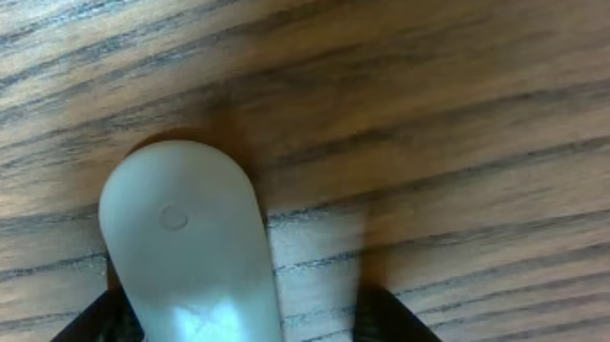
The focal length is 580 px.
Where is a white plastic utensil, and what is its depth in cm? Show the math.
Position in the image: (181, 218)
Opposite edges: (134, 310), (272, 274)
Size in the image = sqrt((272 - 134)**2 + (310 - 274)**2) = 143 px
True size ~ 2.1 cm
Distance = focal length * true size / size in the image = 580 * 2.1 / 143 = 8.5 cm
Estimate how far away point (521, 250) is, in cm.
9.0
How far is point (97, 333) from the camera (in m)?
0.077
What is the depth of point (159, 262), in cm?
8.1
